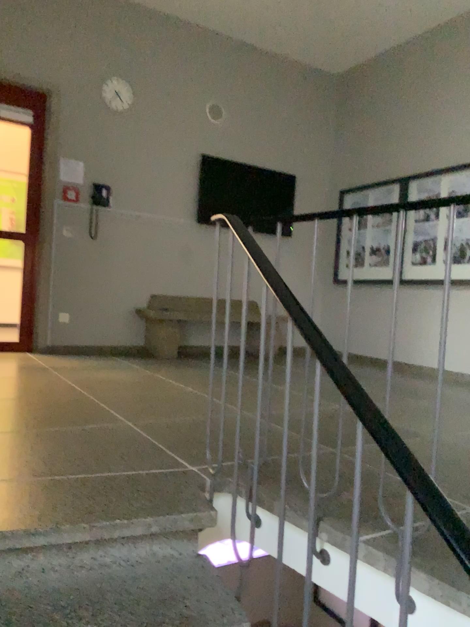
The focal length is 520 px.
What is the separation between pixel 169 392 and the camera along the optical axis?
332cm

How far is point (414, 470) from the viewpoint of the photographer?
85 cm

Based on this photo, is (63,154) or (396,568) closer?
(396,568)

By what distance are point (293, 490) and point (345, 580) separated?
47 cm

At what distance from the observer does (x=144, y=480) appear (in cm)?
175

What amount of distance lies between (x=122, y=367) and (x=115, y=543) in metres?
2.71

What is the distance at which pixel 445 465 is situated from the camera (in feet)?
6.30

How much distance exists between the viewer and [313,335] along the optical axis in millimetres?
1059

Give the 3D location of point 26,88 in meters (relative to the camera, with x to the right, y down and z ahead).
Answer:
(-1.90, -2.00, 4.75)

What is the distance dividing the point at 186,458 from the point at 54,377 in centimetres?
177

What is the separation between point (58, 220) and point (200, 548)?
3903 mm

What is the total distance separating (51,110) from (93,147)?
477 millimetres

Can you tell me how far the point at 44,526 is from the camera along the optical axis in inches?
55.9

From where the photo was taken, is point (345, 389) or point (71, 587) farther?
point (71, 587)

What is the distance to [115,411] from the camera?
8.80 feet

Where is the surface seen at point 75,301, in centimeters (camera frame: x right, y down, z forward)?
(-152, -5, 498)

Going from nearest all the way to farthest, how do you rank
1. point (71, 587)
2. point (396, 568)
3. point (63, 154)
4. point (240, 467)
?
point (396, 568), point (71, 587), point (240, 467), point (63, 154)

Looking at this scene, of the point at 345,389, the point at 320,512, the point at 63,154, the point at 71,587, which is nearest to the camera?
the point at 345,389

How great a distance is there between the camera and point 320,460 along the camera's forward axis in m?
2.08

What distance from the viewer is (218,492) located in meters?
1.81

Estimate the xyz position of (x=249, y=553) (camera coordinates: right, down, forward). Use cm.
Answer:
(5, 72, 152)

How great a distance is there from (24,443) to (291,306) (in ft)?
4.75
